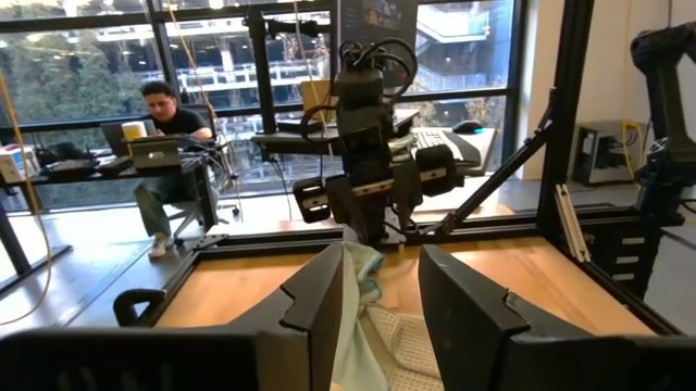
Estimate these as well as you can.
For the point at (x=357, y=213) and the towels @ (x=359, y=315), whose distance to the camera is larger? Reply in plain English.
It's the towels @ (x=359, y=315).
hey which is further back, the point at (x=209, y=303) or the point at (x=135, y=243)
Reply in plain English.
The point at (x=135, y=243) is further.
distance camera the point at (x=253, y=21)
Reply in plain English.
1150 mm, roughly.
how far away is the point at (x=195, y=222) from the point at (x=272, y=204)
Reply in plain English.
Close to 662 mm.
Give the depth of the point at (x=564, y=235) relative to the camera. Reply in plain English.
The point at (x=564, y=235) sits about 666 mm away.
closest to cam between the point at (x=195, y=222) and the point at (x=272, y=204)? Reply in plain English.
The point at (x=195, y=222) is closest.
